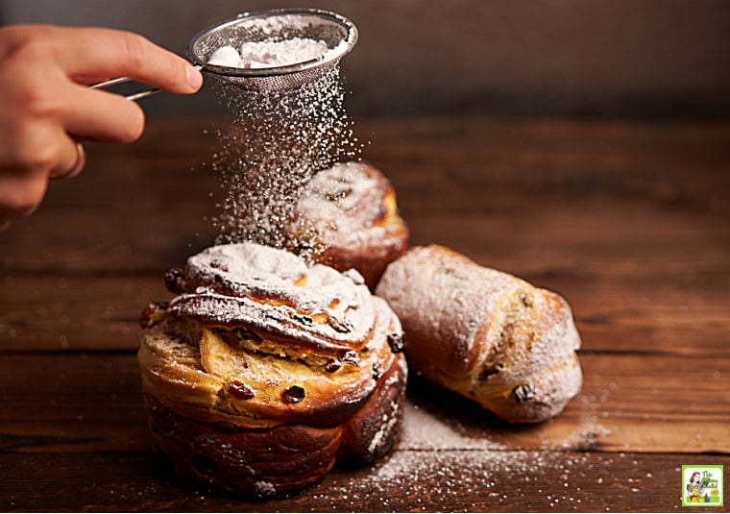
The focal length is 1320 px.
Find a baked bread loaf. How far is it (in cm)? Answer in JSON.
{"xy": [269, 372], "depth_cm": 64.6}
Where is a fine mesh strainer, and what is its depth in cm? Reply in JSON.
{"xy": [273, 34], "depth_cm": 71.3}
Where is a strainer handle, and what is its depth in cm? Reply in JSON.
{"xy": [127, 80], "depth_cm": 59.9}
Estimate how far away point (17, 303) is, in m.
0.85
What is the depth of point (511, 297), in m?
0.72
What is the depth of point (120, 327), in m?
0.82
